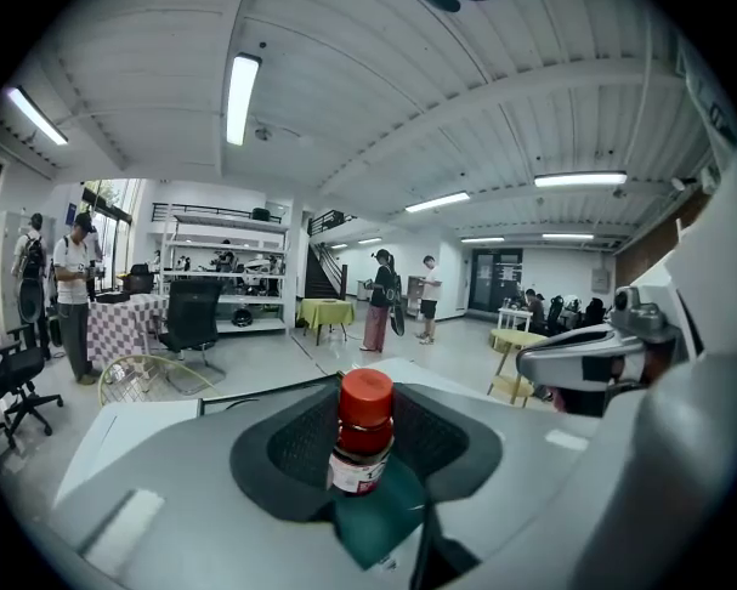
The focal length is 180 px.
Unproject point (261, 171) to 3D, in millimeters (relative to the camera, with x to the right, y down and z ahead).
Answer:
(-1984, -2309, 2775)

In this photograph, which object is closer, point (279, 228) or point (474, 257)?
point (279, 228)

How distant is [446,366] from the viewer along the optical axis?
2506 mm

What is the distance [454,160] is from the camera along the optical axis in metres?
2.270

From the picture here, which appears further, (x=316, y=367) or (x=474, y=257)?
(x=474, y=257)

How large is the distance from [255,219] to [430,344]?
3.896 meters

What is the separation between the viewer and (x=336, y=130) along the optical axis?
6.163ft

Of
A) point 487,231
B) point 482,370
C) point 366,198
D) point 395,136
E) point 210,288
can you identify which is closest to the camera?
point 210,288

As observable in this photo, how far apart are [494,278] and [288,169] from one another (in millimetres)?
6591

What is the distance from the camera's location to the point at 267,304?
3593 mm

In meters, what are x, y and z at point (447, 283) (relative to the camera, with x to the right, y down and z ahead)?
(2.507, -0.373, 5.573)

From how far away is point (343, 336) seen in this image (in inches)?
133.43

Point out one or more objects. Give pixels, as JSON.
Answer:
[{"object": "bottle", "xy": [362, 434]}, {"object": "green box", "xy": [384, 526]}]

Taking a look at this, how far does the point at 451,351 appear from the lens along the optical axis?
3.129m

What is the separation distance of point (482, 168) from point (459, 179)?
1.603 ft

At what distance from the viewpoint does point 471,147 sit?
189.3 cm

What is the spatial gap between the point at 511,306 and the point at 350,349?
10.757ft

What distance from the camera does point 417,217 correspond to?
4777 millimetres
